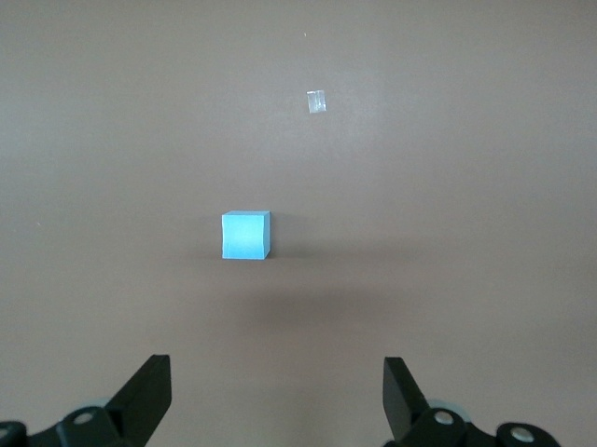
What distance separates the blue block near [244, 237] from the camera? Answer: ~49.6 centimeters
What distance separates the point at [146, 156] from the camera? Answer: ~53.8 centimeters
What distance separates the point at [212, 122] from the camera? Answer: ~52.4 centimeters
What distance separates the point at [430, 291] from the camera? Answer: ~55.2 centimeters
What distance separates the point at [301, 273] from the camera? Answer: ~55.7 centimeters
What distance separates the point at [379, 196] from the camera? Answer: ~53.2 centimeters
